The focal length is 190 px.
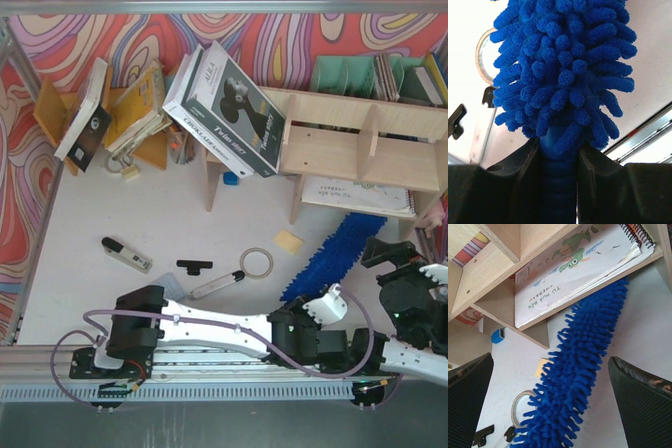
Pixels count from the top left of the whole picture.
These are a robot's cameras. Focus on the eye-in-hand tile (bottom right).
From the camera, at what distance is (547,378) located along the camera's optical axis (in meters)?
0.312

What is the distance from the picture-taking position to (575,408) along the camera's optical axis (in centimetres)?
27.6

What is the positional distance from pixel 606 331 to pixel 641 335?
10.5cm

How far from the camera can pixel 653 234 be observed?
0.974ft

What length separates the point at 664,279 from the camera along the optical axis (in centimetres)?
39.4

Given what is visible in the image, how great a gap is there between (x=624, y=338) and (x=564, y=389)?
0.194 meters

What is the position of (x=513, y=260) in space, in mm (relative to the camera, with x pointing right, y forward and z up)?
(-70, 273, 113)

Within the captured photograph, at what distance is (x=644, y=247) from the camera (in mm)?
302

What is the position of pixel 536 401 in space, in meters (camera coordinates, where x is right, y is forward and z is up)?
(-0.040, 0.300, -0.107)

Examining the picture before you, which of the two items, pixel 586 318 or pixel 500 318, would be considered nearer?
pixel 586 318

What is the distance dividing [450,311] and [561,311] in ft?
0.954

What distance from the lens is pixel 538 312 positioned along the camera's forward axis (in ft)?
1.261

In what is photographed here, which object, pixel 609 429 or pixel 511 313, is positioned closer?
pixel 609 429

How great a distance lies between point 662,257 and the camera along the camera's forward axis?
1.038 ft

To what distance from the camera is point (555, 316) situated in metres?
0.548

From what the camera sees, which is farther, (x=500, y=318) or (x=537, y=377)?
(x=537, y=377)

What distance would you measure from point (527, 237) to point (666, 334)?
306mm

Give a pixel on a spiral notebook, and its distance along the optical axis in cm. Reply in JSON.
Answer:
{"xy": [576, 268], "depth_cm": 36.6}
